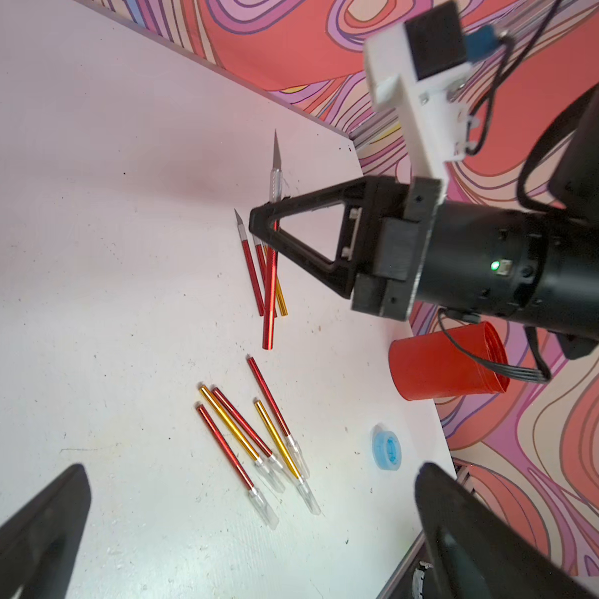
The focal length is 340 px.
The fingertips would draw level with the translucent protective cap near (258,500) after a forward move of 14.7 centimetres.
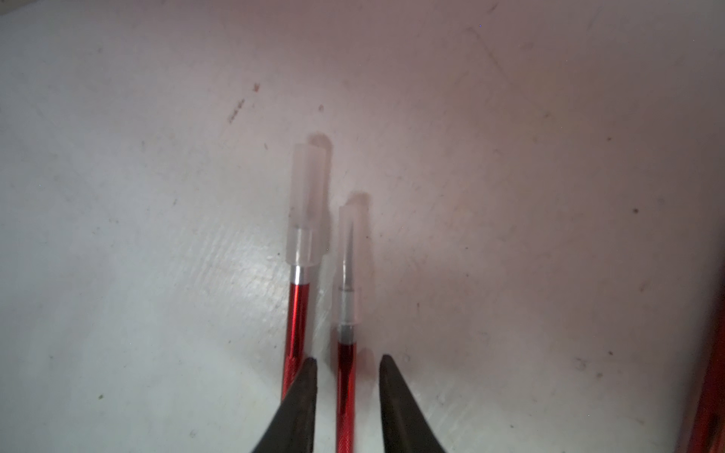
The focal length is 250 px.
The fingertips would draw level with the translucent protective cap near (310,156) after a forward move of 3.6 centimetres.
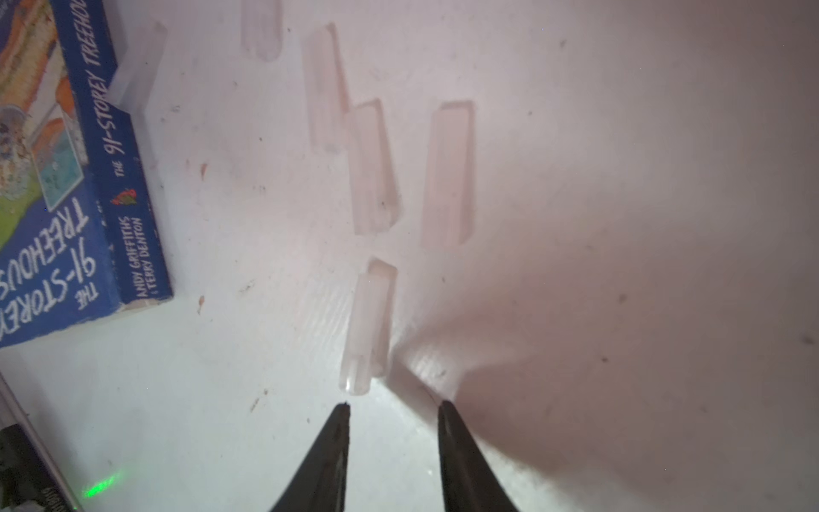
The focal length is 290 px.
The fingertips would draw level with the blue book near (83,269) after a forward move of 6.5 centimetres.
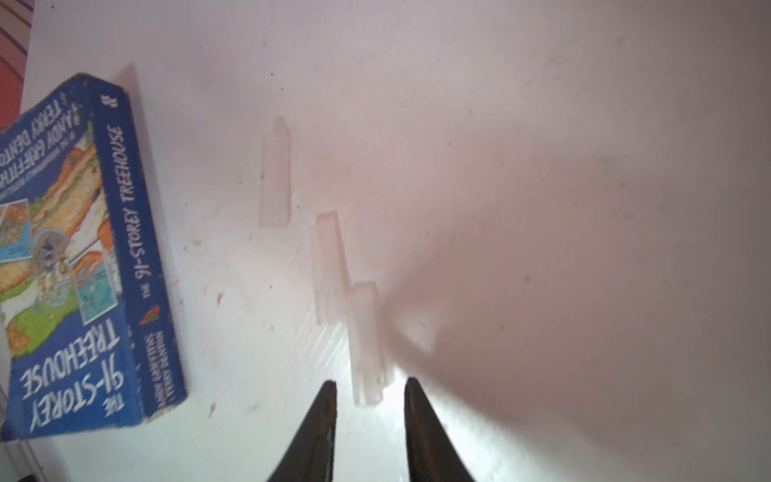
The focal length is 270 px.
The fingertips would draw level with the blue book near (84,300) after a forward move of 6.9 centimetres.
